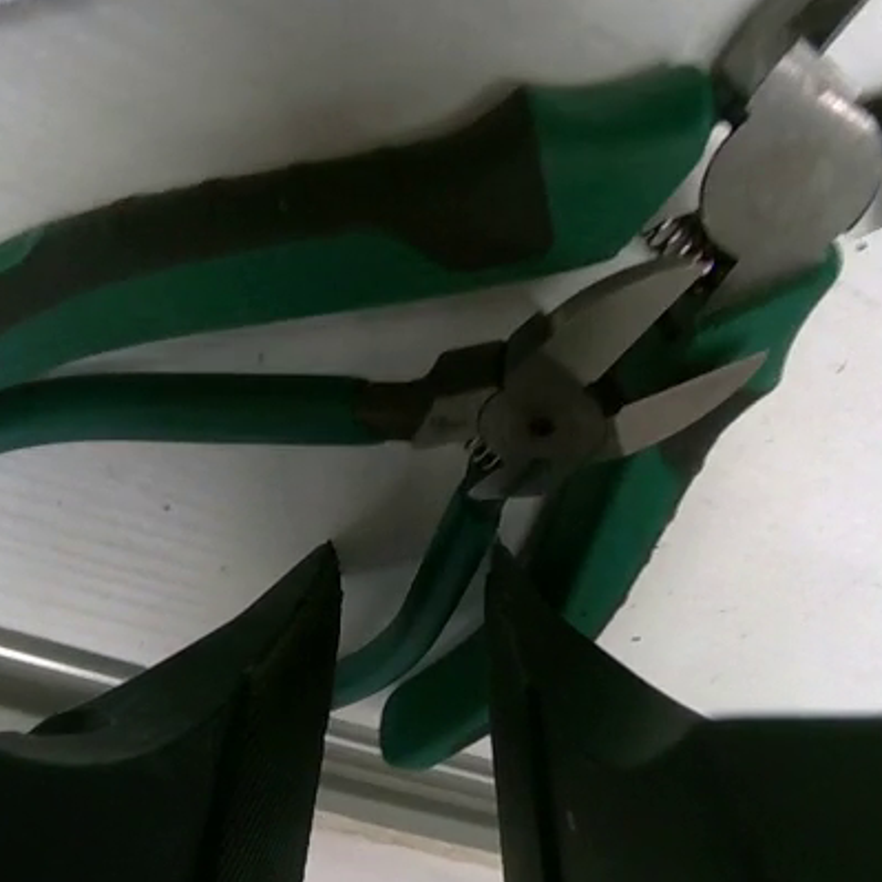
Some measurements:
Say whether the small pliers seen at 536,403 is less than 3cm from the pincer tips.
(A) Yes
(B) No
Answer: B
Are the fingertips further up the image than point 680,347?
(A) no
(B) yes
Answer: A
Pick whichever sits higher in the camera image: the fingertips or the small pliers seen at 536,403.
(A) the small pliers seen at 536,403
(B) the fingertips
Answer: A
